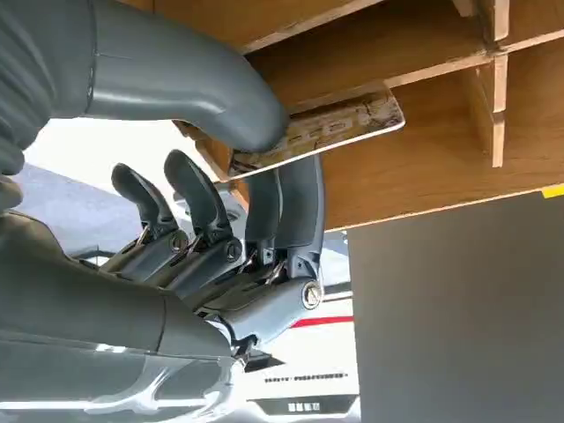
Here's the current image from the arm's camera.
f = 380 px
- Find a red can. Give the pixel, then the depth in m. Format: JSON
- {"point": null, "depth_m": null}
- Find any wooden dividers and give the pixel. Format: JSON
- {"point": [492, 106]}
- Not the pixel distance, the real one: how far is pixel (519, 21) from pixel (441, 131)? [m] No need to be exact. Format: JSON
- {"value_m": 0.06}
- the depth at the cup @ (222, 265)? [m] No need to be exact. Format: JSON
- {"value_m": null}
